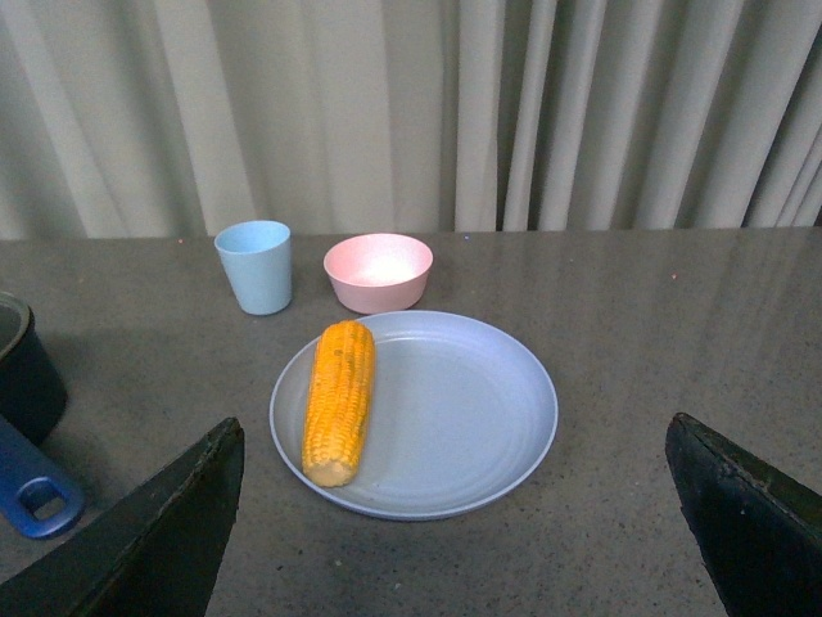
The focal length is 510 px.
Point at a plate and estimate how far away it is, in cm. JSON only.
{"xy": [464, 404], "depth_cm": 42.7}
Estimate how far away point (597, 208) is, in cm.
71.9
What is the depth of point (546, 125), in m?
0.65
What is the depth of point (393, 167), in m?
0.66
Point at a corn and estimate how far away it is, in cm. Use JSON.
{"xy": [338, 408], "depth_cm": 36.6}
